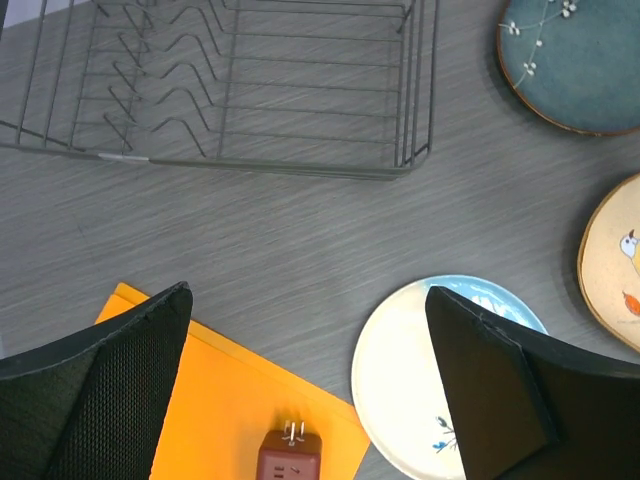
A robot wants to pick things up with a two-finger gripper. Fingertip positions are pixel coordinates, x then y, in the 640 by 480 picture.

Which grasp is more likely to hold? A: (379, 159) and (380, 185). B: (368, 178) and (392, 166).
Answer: A

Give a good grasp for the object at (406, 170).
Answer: [[387, 160], [390, 185]]

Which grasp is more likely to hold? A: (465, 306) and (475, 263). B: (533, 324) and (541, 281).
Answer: A

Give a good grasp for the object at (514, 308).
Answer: [[483, 309], [498, 276]]

